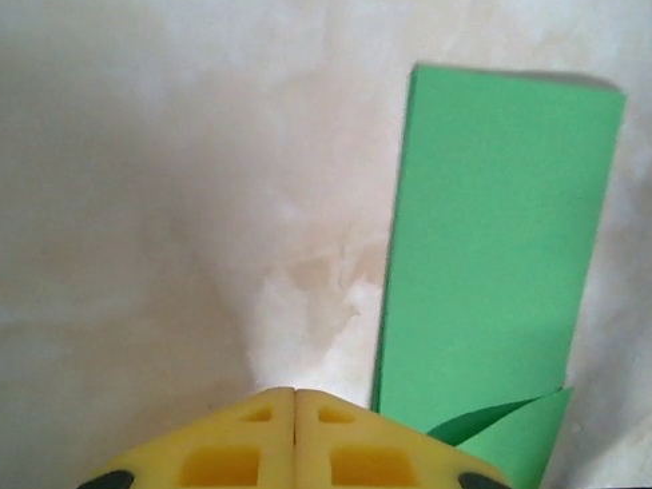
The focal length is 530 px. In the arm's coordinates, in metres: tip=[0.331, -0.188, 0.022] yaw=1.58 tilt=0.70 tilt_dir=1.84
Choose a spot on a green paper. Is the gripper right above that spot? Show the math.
Green paper: pixel (517, 444)
Going straight down, the gripper lands at: (266, 395)
Gap right in the image ≈ 0.101 m
Gap up in the image ≈ -0.061 m
Image right, in the arm's axes = (cos(yaw), sin(yaw)) = (cos(1.58), sin(1.58)) = (-0.009, 1.000)
Image up, in the arm's axes = (-sin(yaw), cos(yaw)) = (-1.000, -0.009)
Move = gap right * image right + gap up * image up = 0.101 * (-0.009, 1.000) + (-0.061) * (-1.000, -0.009) = (0.060, 0.102) m
Goal = tip + move = (0.331, -0.188) + (0.060, 0.102) = (0.391, -0.086) m
Distance to move = sqrt(0.060^2 + 0.102^2) = 0.118 m
Lined up (within 0.02 m)? 0.118 >= 0.02, so no
